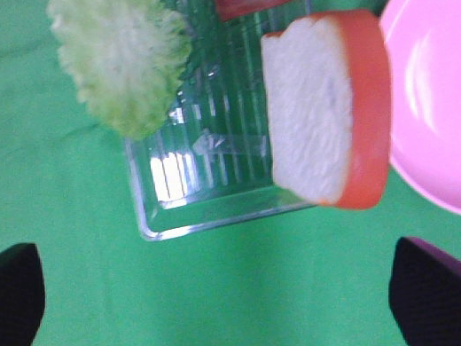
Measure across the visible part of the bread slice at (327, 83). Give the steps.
Physical span ≈ 9.4 cm
Edge pixels: (321, 13), (339, 206)
Span in the image = √((339 − 321)² + (206 − 13)²) = 194 px
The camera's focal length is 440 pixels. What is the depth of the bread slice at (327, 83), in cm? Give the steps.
Distance = focal length × physical span ÷ span in the image = 440 × 9.4 ÷ 194 = 21.3 cm
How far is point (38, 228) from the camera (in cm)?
33.6
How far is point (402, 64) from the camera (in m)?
0.32
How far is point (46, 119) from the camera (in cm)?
32.5
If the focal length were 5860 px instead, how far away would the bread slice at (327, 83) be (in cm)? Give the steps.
Distance = focal length × physical span ÷ span in the image = 5860 × 9.4 ÷ 194 = 283.9 cm
